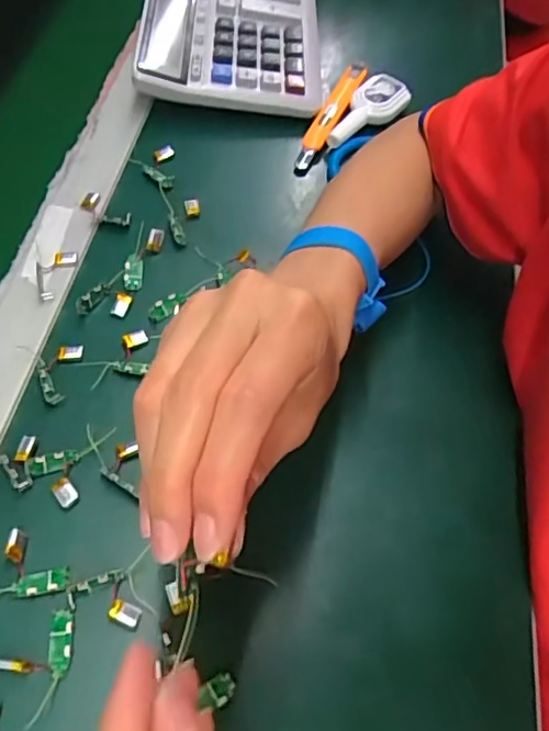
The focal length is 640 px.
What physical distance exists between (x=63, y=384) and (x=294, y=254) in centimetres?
16.4

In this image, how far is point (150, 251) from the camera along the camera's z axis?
1.440 ft

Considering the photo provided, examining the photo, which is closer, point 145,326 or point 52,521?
point 52,521

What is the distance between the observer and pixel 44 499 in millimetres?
354

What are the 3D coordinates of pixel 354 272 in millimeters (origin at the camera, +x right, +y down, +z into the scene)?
(39, -46, 315)

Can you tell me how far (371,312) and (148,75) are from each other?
0.274 m

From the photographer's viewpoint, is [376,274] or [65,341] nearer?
[376,274]

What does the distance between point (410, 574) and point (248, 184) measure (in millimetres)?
297

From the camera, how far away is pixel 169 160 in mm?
481

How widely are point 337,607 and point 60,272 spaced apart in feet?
0.881

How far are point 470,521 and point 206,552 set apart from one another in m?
0.223

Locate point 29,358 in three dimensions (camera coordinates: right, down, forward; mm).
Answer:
(-152, -5, 392)

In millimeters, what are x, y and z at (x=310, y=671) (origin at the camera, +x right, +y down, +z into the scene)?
(17, 150, 338)

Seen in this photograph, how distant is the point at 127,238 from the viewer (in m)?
0.441

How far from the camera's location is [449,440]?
39.1cm

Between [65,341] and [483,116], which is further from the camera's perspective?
[65,341]

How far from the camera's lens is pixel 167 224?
0.442 m

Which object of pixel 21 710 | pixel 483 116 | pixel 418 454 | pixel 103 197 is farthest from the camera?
pixel 103 197

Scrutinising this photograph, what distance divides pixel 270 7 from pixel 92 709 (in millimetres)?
530

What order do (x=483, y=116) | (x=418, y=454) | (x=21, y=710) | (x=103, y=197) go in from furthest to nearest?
(x=103, y=197), (x=418, y=454), (x=483, y=116), (x=21, y=710)

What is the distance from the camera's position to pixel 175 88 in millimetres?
482

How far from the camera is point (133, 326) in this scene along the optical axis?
0.412 metres

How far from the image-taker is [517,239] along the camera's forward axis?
1.199ft
